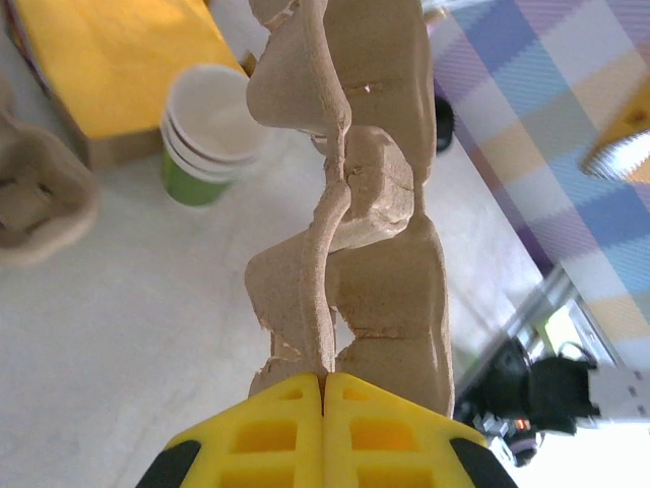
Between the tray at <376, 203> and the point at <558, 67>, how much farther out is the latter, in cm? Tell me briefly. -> Around 48.2 cm deeper.
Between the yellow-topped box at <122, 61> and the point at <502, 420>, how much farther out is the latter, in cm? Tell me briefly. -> Around 11.5 cm deeper.
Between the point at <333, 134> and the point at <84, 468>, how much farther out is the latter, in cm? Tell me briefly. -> Around 21.9 cm deeper.
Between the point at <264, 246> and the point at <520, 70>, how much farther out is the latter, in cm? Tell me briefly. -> Around 17.7 cm deeper.
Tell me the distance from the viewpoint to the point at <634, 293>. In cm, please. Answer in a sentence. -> I'd estimate 67.0 cm.
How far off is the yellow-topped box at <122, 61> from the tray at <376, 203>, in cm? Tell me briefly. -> roughly 40.4 cm
